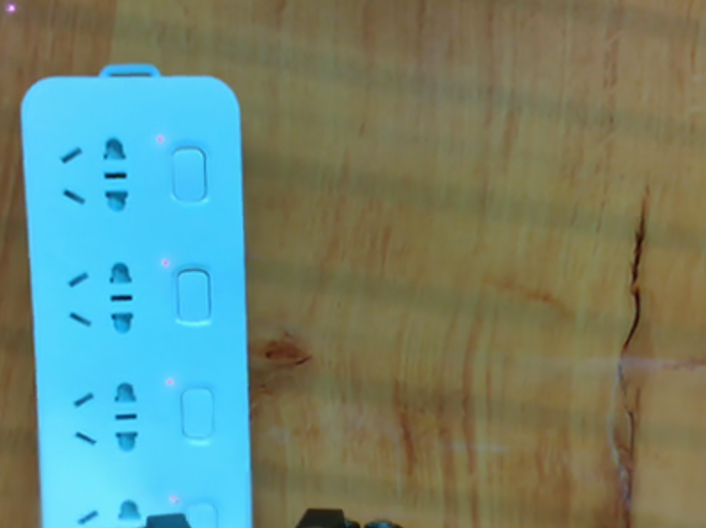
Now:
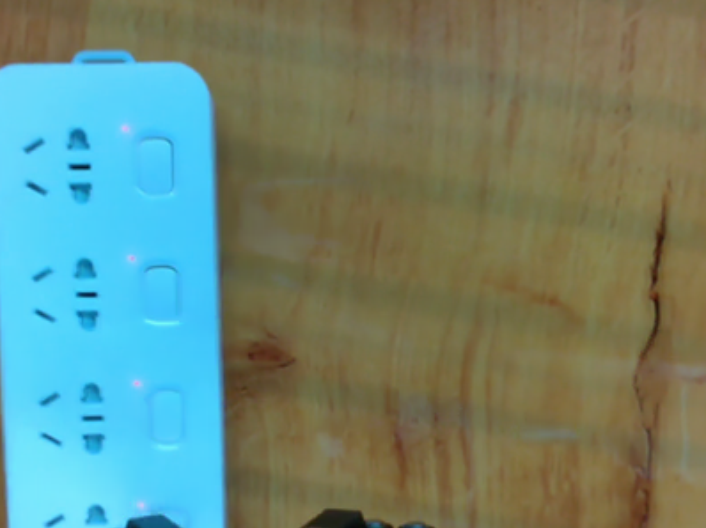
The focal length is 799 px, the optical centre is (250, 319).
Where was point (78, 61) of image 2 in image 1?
[106, 74]
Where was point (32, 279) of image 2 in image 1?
[68, 283]
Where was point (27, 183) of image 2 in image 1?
[64, 191]
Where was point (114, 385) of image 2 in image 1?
[147, 384]
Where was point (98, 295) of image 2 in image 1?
[132, 298]
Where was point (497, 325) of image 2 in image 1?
[496, 321]
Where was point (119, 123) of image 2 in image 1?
[154, 133]
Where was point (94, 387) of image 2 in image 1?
[128, 386]
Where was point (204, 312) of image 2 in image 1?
[234, 313]
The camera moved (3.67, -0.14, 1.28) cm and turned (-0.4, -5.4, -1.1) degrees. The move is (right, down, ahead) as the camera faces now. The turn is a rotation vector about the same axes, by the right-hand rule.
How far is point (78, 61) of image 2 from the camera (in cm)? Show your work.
In image 1: (106, 74)
Lens distortion: small
With the camera's turn undone = (106, 74) rotated by (0.4, 5.4, 1.1) degrees = (187, 69)
Disparity in x = 187 - 78 = 109 px
Pixels from centre = 187 - 250 = -63 px
Depth = (focal length * move right - pixels from centre * move ahead) / disparity = (799 * 3.67 - (-63) * 1.28) / 109 = (2932.33 - (-80.64)) / 109 = 3012.97 / 109 = 27.6 cm
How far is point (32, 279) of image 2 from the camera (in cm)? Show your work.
In image 1: (68, 283)
Lens distortion: small
With the camera's turn undone = (68, 283) rotated by (0.4, 5.4, 1.1) degrees = (146, 275)
Disparity in x = 146 - 32 = 114 px
Pixels from centre = 146 - 250 = -104 px
Depth = (focal length * move right - pixels from centre * move ahead) / disparity = (799 * 3.67 - (-104) * 1.28) / 114 = (2932.33 - (-133.12)) / 114 = 3065.45 / 114 = 26.9 cm
